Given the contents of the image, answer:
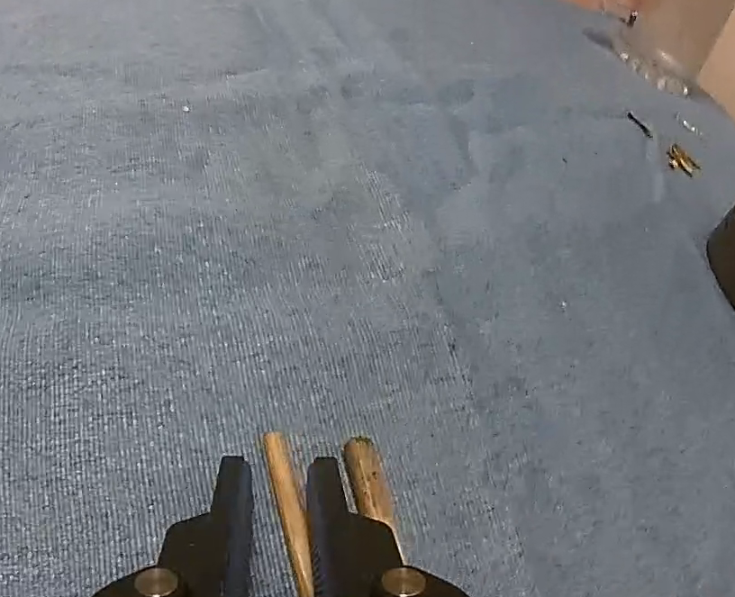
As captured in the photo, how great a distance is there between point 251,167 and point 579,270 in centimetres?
12.8

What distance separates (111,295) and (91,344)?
17 mm

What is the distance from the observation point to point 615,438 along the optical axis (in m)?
0.161

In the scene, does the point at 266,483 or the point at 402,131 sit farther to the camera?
the point at 402,131

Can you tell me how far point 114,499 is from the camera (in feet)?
0.364

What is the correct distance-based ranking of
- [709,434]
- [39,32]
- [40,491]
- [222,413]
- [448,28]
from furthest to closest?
1. [448,28]
2. [39,32]
3. [709,434]
4. [222,413]
5. [40,491]

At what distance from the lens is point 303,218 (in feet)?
0.589

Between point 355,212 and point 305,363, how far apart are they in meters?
0.063

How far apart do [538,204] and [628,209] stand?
0.196 feet

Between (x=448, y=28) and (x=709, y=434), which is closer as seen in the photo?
(x=709, y=434)

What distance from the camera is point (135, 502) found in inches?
4.41

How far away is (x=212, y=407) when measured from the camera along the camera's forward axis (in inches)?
5.18

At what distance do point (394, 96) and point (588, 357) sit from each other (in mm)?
144

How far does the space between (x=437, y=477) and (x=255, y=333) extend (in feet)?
0.204

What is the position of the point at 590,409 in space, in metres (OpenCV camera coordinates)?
(0.072, 0.034, 0.165)

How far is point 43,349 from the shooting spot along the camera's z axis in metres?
0.127

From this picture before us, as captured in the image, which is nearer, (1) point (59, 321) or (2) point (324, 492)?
(2) point (324, 492)

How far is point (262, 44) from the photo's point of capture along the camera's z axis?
24.8 cm

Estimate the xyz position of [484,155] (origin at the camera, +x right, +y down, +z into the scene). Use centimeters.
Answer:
(5.2, -6.2, 23.2)

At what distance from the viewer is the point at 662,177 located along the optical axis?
0.914 ft

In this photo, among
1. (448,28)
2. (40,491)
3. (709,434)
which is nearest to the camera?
(40,491)

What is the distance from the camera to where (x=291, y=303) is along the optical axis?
15.8cm

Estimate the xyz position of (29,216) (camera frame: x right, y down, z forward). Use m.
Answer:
(-0.106, -0.028, 0.151)
